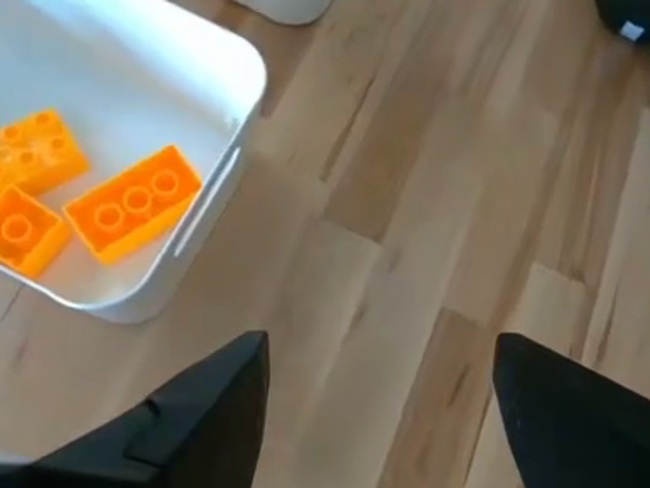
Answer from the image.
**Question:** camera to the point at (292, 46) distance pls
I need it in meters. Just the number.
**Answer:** 0.346

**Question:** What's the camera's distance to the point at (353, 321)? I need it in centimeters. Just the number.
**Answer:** 29.3

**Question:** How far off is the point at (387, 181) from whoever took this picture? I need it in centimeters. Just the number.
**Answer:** 32.4

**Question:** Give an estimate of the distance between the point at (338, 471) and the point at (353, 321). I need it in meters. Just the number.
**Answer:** 0.077

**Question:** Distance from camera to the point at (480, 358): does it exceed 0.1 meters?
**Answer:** yes

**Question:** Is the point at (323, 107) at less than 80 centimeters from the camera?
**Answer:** yes

